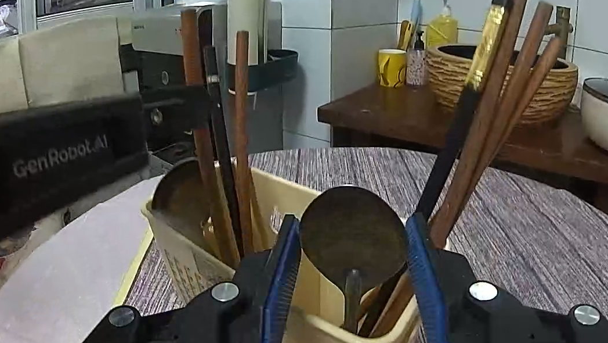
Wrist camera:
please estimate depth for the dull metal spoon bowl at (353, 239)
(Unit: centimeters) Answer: The camera is 12.0 cm from the dull metal spoon bowl at (353, 239).
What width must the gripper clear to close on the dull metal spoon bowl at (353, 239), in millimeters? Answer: 39 mm, roughly.
